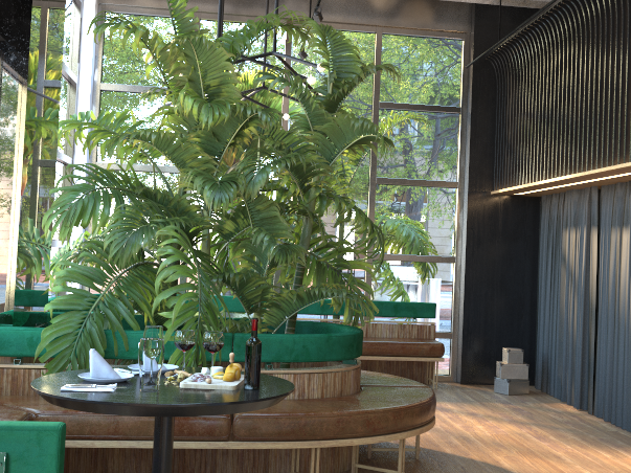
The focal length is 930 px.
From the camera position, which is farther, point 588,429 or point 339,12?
point 339,12

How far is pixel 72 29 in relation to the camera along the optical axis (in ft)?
30.5

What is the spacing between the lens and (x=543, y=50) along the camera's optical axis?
328 inches

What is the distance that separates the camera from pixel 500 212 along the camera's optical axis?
9.83m

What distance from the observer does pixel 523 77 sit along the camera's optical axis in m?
8.92

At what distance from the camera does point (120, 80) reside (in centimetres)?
972

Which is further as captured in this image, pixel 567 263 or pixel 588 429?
pixel 567 263

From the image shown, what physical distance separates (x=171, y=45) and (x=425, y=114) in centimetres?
471

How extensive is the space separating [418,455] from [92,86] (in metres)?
5.41

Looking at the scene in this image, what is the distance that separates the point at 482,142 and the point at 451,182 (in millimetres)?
544

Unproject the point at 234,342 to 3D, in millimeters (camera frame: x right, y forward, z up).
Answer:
(-462, 5446, -614)

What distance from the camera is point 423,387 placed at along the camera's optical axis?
6.20 meters

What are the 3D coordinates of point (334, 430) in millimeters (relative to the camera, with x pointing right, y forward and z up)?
(107, 5082, -1053)

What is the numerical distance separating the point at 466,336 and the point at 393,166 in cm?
197

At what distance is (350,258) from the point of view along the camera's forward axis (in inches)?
390

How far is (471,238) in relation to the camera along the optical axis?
9799 millimetres

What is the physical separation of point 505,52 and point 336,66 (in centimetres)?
355

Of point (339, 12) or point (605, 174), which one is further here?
point (339, 12)

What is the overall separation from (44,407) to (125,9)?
5.74 metres

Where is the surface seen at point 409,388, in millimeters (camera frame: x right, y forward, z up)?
(618, 6060, -991)

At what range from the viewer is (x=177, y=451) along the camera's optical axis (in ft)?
17.8

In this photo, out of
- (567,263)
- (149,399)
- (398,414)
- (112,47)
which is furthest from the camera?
(112,47)

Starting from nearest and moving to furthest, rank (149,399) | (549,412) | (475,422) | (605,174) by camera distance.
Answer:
(149,399), (605,174), (475,422), (549,412)
